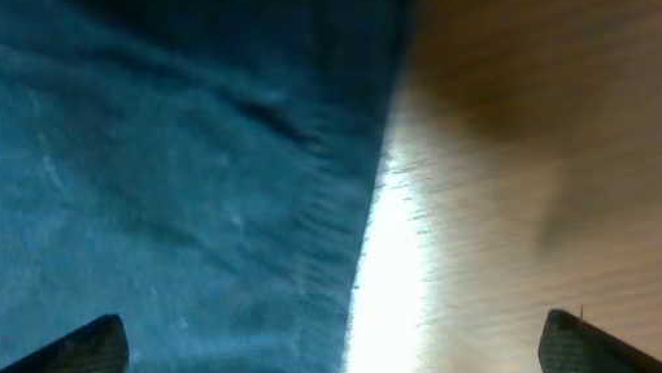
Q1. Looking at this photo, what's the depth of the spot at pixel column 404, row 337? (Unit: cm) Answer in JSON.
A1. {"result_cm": 12.6}

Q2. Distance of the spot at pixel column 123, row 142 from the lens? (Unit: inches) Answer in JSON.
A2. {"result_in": 3.9}

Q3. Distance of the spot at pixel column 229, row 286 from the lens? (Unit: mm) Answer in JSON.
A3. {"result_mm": 120}

